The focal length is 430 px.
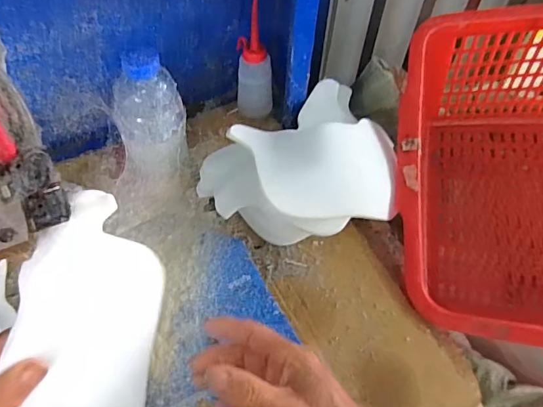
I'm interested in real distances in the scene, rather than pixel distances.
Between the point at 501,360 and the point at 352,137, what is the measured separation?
429mm

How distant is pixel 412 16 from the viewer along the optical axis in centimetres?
77.6

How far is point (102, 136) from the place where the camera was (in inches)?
24.12

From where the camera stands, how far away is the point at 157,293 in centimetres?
37.2

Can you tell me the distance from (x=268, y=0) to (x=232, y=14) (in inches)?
2.04

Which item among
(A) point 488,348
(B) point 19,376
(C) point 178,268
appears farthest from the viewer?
(A) point 488,348

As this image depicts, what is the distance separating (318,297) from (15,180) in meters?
0.354

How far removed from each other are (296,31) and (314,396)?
379 millimetres

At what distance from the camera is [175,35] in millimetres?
553

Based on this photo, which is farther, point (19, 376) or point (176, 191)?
point (176, 191)

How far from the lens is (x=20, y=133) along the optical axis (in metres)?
0.238

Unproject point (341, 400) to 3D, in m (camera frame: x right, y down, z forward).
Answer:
(0.047, 0.137, 0.321)

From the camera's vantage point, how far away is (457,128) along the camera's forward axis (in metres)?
0.773

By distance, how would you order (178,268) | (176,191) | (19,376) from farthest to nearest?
(176,191), (178,268), (19,376)

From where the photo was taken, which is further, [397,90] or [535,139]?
[535,139]

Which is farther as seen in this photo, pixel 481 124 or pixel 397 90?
pixel 481 124

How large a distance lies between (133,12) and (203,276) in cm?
33.2

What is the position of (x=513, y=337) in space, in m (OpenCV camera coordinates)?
(0.233, 0.129, 0.467)

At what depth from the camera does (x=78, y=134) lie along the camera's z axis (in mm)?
606

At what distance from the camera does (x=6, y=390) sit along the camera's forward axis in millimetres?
279

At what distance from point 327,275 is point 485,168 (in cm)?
39.9

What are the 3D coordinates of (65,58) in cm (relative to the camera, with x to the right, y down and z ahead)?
(-26.0, -18.4, 50.7)

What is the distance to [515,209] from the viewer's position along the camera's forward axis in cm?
72.5
